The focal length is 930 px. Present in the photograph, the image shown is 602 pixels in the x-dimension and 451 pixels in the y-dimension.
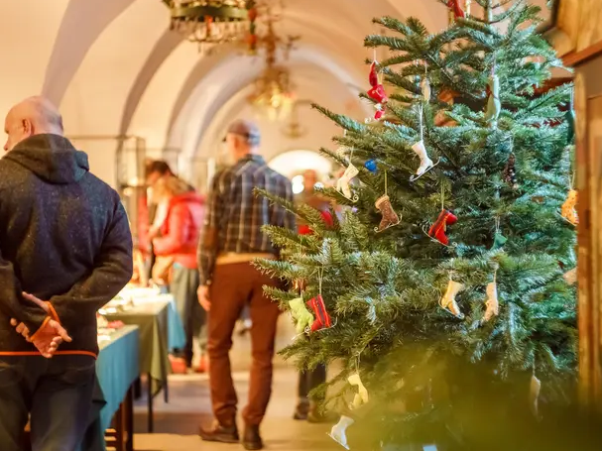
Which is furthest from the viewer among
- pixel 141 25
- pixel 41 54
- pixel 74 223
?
pixel 141 25

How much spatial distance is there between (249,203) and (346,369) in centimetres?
259

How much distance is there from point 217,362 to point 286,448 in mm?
625

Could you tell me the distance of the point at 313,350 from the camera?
279 centimetres

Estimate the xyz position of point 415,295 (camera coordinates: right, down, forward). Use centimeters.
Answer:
(31, 19, 256)

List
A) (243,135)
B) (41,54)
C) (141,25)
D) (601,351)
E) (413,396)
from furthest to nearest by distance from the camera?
(141,25), (41,54), (243,135), (413,396), (601,351)

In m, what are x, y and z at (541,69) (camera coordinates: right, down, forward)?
(0.75, -0.49, 2.92)

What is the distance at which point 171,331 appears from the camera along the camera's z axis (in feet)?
20.9

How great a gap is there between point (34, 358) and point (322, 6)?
32.1ft

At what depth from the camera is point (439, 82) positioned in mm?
2870

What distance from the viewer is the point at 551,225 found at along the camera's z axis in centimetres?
280

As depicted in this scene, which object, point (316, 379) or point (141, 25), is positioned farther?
point (141, 25)

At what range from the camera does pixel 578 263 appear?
6.53ft

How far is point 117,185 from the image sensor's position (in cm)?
994

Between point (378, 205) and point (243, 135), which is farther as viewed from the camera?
point (243, 135)

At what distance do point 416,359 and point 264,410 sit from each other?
2.88 m

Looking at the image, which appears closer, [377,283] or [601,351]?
[601,351]

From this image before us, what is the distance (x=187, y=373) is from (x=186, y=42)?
580 cm

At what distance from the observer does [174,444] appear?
540 centimetres

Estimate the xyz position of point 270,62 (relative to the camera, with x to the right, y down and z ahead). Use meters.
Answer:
(-0.42, -2.24, 12.78)

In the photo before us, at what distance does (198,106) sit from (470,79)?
45.6ft

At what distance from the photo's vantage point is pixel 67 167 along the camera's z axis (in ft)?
10.3

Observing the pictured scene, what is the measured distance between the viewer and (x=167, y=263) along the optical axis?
25.4ft
